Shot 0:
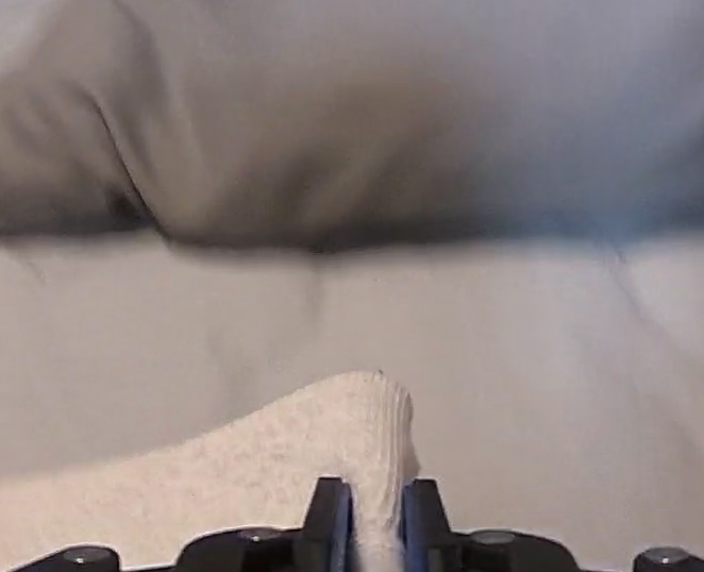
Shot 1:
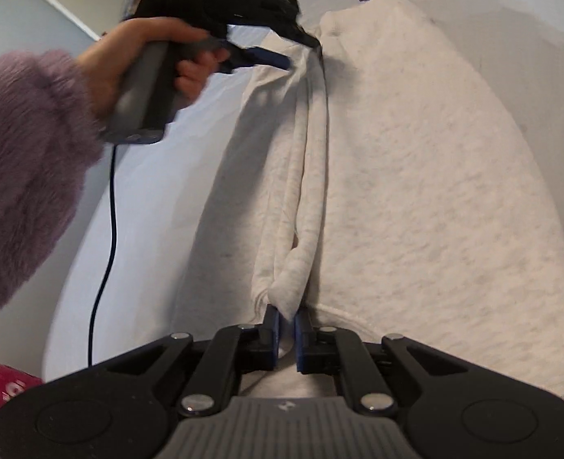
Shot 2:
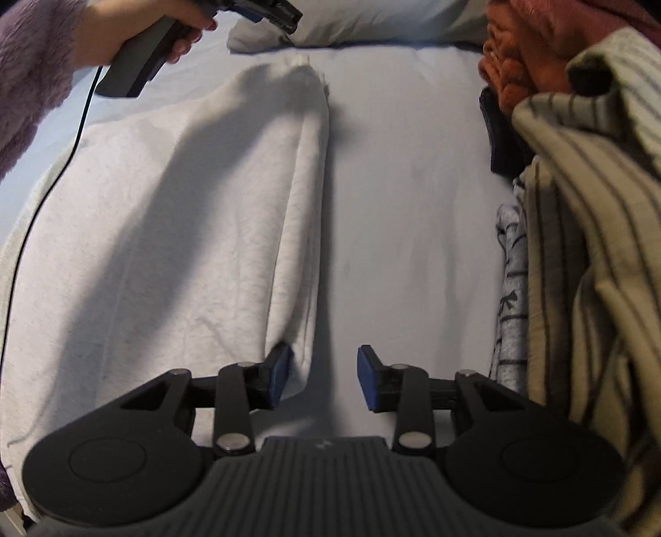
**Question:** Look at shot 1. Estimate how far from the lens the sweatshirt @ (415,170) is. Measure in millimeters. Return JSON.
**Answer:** {"value_mm": 184}

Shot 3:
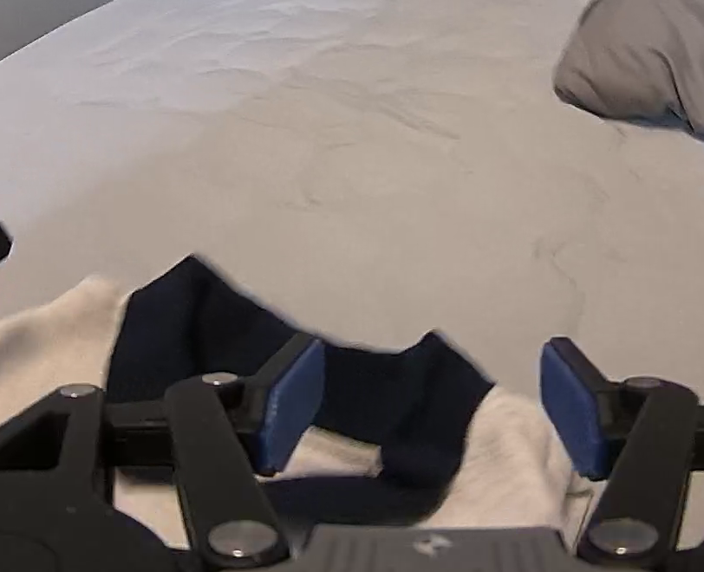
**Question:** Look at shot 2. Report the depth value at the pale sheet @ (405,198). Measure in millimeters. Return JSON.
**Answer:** {"value_mm": 226}

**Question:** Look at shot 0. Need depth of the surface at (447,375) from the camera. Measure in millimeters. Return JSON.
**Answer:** {"value_mm": 283}

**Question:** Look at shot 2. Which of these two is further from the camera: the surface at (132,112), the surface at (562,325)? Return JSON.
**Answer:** {"value": "surface at (132,112)"}

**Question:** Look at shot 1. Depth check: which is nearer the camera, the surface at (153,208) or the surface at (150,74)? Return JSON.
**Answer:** {"value": "surface at (150,74)"}

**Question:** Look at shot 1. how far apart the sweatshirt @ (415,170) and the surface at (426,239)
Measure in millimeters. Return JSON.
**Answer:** {"value_mm": 53}

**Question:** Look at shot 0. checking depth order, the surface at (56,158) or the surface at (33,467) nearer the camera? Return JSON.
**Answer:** {"value": "surface at (33,467)"}

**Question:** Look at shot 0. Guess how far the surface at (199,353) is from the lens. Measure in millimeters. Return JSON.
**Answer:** {"value_mm": 299}

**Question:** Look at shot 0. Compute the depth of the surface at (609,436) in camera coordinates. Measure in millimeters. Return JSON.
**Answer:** {"value_mm": 253}

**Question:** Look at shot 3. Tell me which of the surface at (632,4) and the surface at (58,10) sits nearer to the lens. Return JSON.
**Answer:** {"value": "surface at (632,4)"}

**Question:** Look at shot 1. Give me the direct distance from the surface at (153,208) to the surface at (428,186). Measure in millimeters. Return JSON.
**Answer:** {"value_mm": 453}

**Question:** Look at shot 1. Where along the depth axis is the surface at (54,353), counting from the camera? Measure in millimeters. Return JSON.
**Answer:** {"value_mm": 556}

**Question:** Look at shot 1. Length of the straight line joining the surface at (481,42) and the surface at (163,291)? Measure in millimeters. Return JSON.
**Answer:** {"value_mm": 462}

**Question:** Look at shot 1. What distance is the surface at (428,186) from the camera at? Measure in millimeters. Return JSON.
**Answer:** {"value_mm": 172}

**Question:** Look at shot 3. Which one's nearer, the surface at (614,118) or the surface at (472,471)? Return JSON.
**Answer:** {"value": "surface at (472,471)"}

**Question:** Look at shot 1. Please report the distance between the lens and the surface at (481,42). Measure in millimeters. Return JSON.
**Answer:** {"value_mm": 229}

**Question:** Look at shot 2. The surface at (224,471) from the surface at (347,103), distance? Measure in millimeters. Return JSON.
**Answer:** {"value_mm": 332}

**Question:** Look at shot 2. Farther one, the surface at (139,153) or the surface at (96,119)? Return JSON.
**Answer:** {"value": "surface at (96,119)"}

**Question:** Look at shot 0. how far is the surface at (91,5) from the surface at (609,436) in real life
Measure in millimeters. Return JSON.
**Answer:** {"value_mm": 373}

